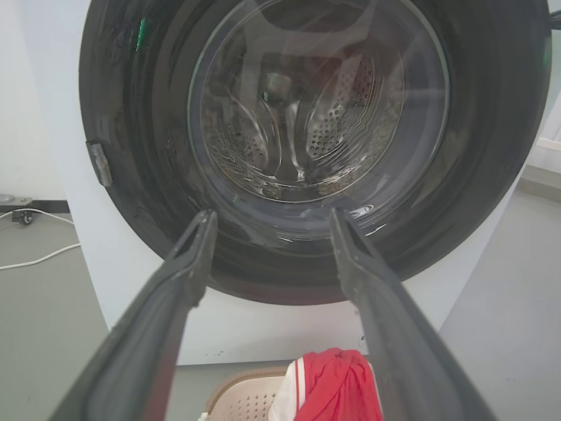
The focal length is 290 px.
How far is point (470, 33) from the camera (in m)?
0.283
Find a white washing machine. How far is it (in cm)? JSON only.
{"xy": [206, 100], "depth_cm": 32.9}
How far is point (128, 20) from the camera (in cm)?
24.8
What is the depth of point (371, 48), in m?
0.330
